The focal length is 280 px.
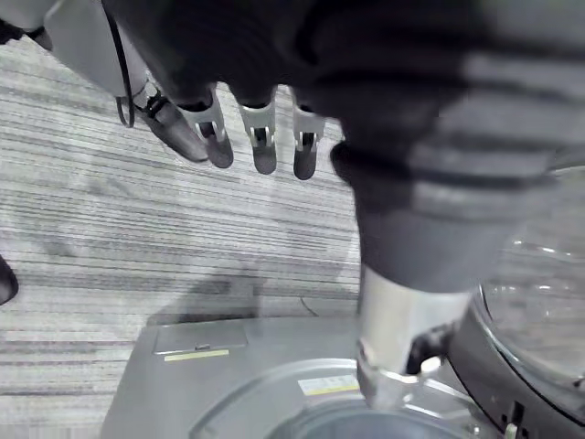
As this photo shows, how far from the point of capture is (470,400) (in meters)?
0.346

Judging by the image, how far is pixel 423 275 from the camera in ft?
0.212

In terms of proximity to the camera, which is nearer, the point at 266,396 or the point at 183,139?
the point at 266,396

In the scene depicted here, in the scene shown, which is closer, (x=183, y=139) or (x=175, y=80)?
(x=175, y=80)

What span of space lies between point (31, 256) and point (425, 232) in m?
0.634

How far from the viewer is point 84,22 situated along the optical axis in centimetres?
22.7

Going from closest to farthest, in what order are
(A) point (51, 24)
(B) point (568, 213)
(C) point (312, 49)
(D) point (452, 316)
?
(C) point (312, 49) < (D) point (452, 316) < (A) point (51, 24) < (B) point (568, 213)

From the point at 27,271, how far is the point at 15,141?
0.708ft

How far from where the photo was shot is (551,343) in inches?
10.77

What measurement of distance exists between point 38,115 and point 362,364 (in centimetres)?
61.4

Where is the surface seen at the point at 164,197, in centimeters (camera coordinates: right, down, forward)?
(-25.1, -5.7, 51.2)

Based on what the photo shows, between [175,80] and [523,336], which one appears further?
[523,336]

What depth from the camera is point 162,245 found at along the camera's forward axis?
520 mm

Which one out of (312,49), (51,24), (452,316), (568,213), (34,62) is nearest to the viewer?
(312,49)

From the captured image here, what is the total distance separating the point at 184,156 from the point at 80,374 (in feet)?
1.460

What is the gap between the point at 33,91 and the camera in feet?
1.444

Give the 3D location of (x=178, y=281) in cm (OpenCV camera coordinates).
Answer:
(-23.5, 10.3, 53.6)

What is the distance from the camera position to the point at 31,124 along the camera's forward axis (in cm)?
44.5

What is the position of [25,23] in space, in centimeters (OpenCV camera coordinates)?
(-21.4, -15.9, 20.7)

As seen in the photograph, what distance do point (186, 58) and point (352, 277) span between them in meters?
0.624

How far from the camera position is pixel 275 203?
1.883ft

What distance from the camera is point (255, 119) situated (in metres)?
0.136

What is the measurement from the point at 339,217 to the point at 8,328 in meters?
0.643
